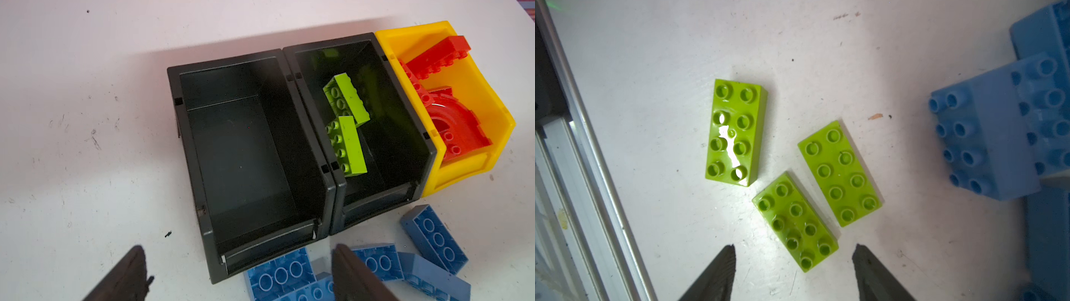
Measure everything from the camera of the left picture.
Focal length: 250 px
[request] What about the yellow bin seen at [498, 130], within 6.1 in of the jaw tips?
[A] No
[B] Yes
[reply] A
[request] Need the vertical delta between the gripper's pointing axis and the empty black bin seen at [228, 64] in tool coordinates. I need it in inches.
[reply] up by 0.7 in
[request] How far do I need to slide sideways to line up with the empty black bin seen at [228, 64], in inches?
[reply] left by 0.3 in
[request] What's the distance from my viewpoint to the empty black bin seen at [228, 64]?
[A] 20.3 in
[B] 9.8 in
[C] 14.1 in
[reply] B
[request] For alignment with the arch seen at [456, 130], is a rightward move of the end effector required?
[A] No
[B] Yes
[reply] B
